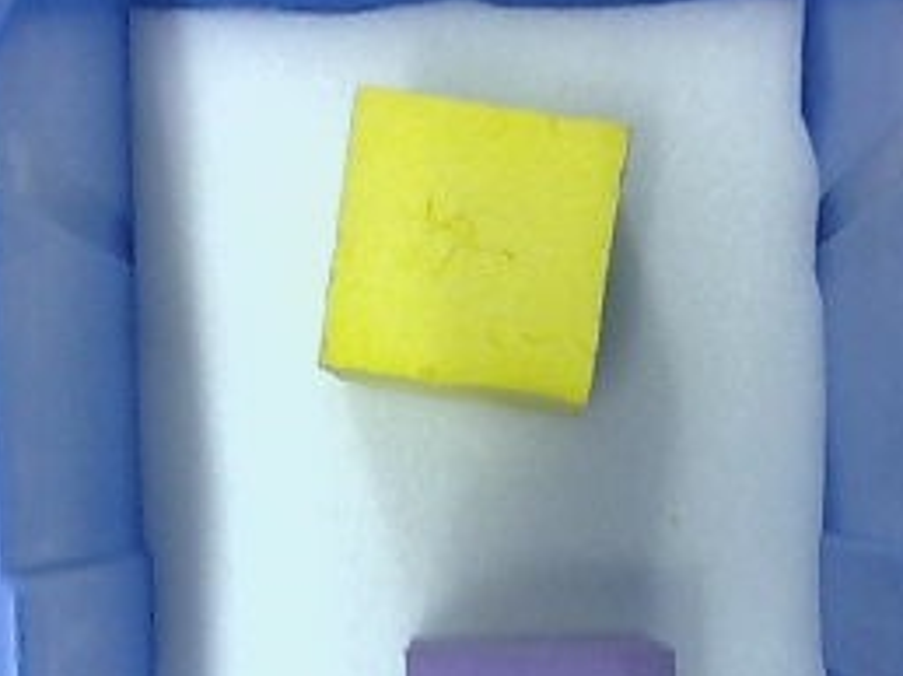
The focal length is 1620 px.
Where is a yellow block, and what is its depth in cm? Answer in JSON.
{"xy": [481, 211], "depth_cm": 34.5}
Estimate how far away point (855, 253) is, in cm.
36.5
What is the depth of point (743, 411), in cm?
39.9
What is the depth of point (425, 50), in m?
0.40
